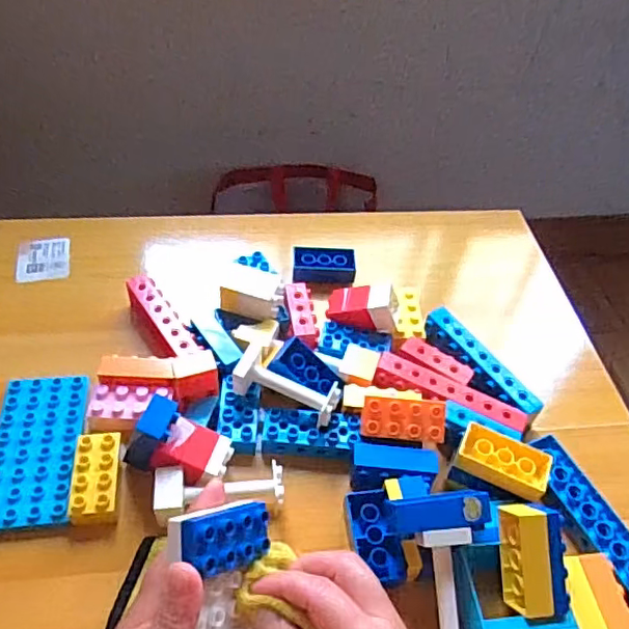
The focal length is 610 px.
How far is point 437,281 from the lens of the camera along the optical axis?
684 mm

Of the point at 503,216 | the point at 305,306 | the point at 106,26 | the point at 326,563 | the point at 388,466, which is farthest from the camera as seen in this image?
the point at 106,26

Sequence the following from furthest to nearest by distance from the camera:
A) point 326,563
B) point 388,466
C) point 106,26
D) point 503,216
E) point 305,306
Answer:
point 106,26 > point 503,216 > point 305,306 > point 388,466 > point 326,563

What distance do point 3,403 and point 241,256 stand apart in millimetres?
252

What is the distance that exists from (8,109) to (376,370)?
839 millimetres

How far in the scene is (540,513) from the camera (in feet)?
1.30

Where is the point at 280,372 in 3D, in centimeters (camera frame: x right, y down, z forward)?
(-2.8, 4.7, 49.7)

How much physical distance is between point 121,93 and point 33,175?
21.2cm

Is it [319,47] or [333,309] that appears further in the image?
[319,47]

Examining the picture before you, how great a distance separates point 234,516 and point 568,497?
0.27 metres

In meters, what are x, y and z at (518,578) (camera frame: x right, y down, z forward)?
(0.134, 0.174, 0.398)

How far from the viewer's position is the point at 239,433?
47.7 centimetres

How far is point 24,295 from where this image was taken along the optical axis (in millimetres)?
582

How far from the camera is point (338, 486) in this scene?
0.48m

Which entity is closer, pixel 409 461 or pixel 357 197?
pixel 409 461

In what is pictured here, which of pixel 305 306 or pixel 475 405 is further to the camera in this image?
pixel 305 306

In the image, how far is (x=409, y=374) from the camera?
1.684ft

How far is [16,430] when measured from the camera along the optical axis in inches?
18.70

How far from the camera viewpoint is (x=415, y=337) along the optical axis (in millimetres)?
548

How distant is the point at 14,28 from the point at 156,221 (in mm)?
523

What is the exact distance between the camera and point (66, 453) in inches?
18.33

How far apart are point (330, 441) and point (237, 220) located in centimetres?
31.0

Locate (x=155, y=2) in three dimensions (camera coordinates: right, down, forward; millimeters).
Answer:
(-263, -514, 997)
